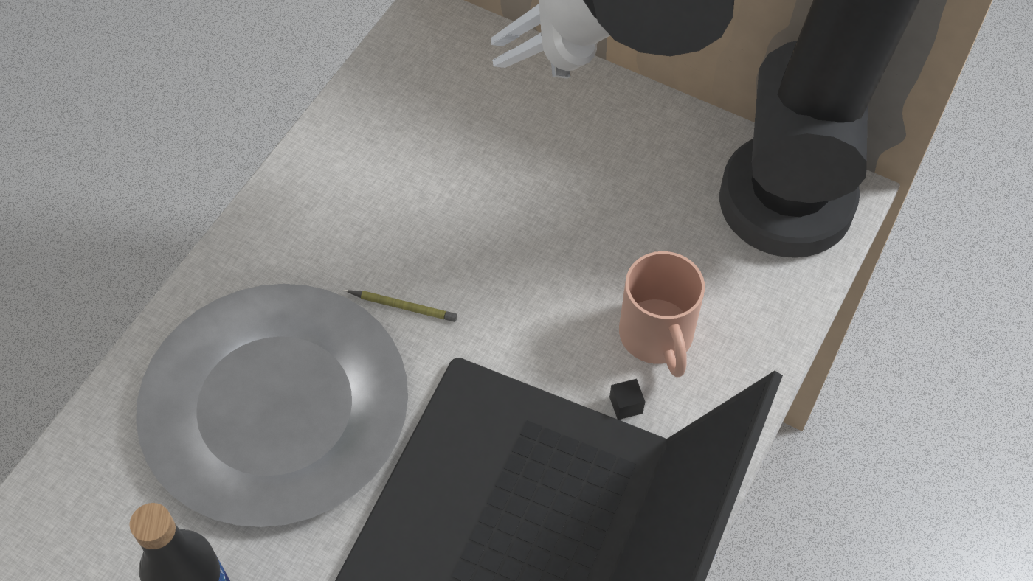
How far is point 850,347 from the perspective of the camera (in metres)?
2.02

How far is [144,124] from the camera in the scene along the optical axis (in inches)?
88.04

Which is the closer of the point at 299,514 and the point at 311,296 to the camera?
the point at 299,514

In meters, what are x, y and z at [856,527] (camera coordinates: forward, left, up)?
(1.872, -0.477, -0.333)

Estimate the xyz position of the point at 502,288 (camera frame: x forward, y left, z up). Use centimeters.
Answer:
(135.9, 1.4, 0.2)

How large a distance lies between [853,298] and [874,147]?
0.28m

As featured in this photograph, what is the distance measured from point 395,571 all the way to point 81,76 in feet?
4.64

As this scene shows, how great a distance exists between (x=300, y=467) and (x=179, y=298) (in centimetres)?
23.2

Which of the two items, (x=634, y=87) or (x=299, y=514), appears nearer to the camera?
(x=299, y=514)

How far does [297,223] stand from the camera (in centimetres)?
139.9

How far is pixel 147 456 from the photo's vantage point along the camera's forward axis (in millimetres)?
1244

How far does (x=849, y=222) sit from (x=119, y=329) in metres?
1.16

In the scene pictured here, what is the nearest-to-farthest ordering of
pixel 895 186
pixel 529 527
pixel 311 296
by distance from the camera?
1. pixel 529 527
2. pixel 311 296
3. pixel 895 186

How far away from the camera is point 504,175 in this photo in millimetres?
1432

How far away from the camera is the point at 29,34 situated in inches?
92.08

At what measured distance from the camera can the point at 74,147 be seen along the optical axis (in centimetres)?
221.2

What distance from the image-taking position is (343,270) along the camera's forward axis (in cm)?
136.9
